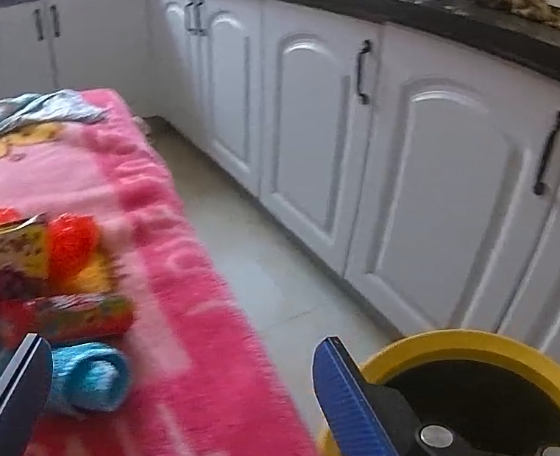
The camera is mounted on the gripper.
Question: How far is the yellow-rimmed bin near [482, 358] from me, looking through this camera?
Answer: 38.2 centimetres

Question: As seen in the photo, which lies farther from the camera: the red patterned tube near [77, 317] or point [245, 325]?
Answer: point [245, 325]

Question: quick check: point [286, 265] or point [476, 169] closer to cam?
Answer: point [476, 169]

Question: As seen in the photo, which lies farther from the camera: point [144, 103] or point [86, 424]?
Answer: point [144, 103]

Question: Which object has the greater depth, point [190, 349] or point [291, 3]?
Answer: point [291, 3]

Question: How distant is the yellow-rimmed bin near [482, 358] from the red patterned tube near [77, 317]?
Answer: 34.8 centimetres

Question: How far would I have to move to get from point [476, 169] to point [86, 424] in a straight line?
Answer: 65.4 centimetres

